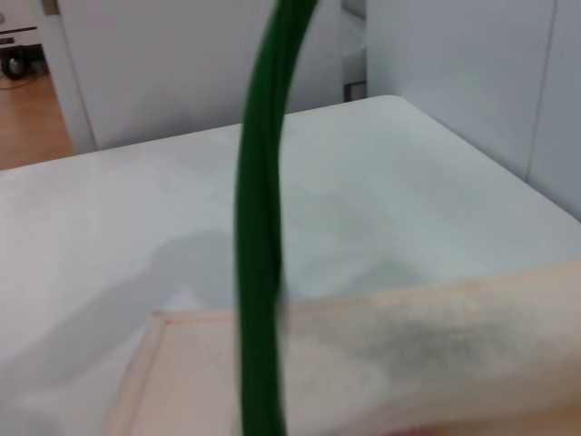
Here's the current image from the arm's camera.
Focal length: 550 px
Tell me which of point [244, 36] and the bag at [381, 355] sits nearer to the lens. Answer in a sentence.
Of the bag at [381, 355] and point [244, 36], the one nearer the lens is the bag at [381, 355].
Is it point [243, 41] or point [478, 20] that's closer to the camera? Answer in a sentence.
Between point [243, 41] and point [478, 20], the one closer to the camera is point [478, 20].
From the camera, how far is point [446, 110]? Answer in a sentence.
Relative to the camera, point [446, 110] sits at a depth of 699 mm.
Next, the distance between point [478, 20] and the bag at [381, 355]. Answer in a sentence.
Between point [478, 20] and the bag at [381, 355], the distance is 399 mm.
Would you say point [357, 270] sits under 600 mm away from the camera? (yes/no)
yes
